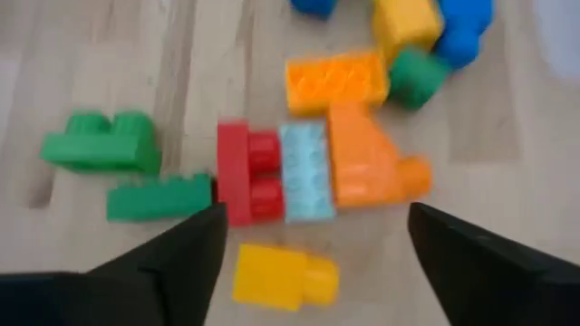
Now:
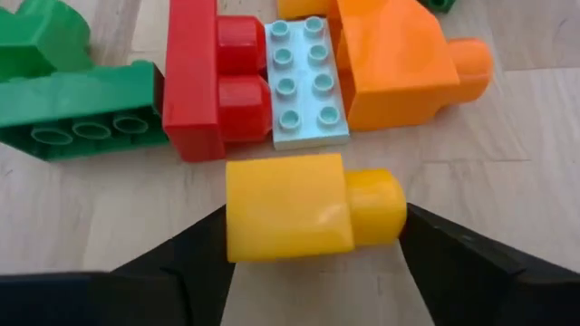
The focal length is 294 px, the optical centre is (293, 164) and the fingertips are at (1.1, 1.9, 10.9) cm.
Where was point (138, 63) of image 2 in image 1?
[200, 177]
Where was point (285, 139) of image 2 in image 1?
[293, 218]
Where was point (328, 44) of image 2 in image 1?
[325, 146]
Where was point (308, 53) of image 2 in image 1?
[310, 155]
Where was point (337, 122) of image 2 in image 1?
[327, 209]
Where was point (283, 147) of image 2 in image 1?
[291, 220]
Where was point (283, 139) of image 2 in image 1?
[291, 218]
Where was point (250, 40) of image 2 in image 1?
[270, 150]
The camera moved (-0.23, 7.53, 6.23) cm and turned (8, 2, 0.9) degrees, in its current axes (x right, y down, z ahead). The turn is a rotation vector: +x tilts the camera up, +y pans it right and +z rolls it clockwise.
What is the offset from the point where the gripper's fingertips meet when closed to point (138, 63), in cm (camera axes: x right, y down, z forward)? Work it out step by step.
Same point in image 1: (200, 177)
Lens distortion: small
Corrected for the turn = (200, 177) rotated by (-8, -2, -0.9) degrees = (187, 221)
Disparity in y = 221 - 63 = 158 px
Pixels from centre = 221 - 164 = 57 px
Depth = (focal length * move down - pixels from centre * move ahead) / disparity = (294 * 7.53 - 57 * 6.23) / 158 = (2213.82 - 355.11) / 158 = 1858.71 / 158 = 11.8 cm
Right of the camera = (x - centre x) * depth / focal length = (138 - 293) * 11.8 / 294 = -6.2 cm
Down from the camera = (y - centre y) * depth / focal length = (63 - 164) * 11.8 / 294 = -4.1 cm
Offset = (right, down, depth) - fingertips = (-6.2, -4.1, 11.8) - (1.1, 1.9, 10.9) = (-7.3, -6.0, 0.9) cm
Between the fingers? no
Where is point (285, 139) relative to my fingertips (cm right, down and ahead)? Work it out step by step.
Same point in image 1: (293, 218)
Lens distortion: small
Corrected for the turn = (293, 218) rotated by (-8, -2, -0.9) degrees = (284, 262)
Disparity in y = 262 - 139 = 123 px
Pixels from centre = 262 - 164 = 98 px
Depth = (focal length * move down - pixels from centre * move ahead) / disparity = (294 * 7.53 - 98 * 6.23) / 123 = (2213.82 - 610.54) / 123 = 1603.28 / 123 = 13.0 cm
Right of the camera = (x - centre x) * depth / focal length = (285 - 293) * 13.0 / 294 = -0.4 cm
Down from the camera = (y - centre y) * depth / focal length = (139 - 164) * 13.0 / 294 = -1.1 cm
Offset = (right, down, depth) - fingertips = (-0.4, -1.1, 13.0) - (1.1, 1.9, 10.9) = (-1.5, -3.0, 2.1) cm
Between the fingers? no
